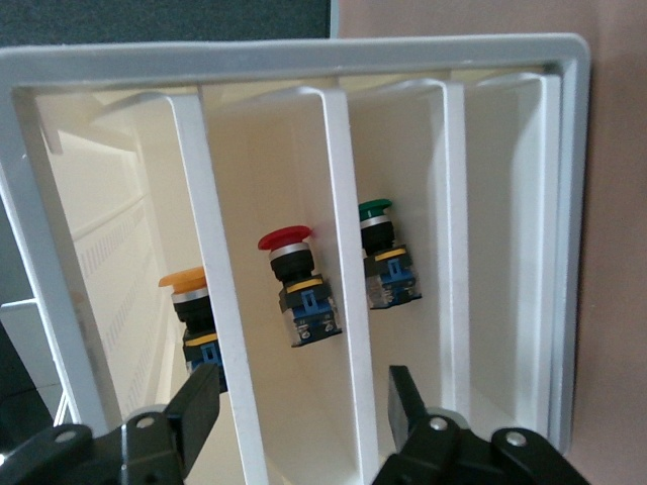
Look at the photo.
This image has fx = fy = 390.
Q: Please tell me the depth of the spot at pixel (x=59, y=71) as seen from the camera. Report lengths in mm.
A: 140 millimetres
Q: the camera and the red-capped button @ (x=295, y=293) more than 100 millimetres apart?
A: yes
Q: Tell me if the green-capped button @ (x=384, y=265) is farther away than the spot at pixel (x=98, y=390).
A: yes
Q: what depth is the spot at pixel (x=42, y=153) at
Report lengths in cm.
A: 15.5 centimetres
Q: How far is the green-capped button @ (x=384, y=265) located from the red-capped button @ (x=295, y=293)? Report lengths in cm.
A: 6.8 centimetres
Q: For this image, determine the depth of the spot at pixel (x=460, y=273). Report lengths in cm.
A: 22.8 centimetres
